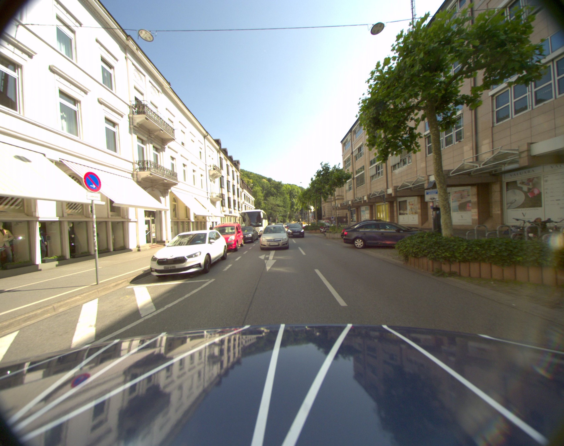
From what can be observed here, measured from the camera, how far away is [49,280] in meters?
7.21

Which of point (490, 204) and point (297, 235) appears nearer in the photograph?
point (490, 204)

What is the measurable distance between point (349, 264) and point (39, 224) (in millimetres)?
13214

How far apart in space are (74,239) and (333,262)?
1333 cm

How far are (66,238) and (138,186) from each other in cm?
576

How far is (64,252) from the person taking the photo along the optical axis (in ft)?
30.7

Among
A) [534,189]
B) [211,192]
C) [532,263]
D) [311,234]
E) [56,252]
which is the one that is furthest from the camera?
[211,192]

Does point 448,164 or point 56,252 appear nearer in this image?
point 56,252

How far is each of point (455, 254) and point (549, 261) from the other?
147 centimetres

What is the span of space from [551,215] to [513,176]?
2.74 metres

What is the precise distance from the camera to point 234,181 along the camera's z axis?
144 feet

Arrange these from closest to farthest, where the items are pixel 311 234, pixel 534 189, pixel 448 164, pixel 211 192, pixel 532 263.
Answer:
pixel 532 263, pixel 534 189, pixel 448 164, pixel 311 234, pixel 211 192

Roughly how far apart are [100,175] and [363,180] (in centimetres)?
3015

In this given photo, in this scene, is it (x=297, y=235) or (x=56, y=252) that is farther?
(x=297, y=235)

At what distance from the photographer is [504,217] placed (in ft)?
39.2

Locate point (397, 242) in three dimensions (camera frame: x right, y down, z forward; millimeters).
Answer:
(5689, 862, 9822)

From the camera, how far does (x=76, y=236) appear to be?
10.5 meters

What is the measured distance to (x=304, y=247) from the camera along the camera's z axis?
13.2m

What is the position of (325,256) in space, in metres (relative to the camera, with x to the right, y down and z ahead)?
(2.08, 1.53, 9.77)

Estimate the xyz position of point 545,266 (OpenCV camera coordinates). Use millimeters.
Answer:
(5486, 855, 4140)

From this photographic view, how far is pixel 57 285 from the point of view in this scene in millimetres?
6490

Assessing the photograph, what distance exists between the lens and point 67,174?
31.6 feet

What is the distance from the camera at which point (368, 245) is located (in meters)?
10.7
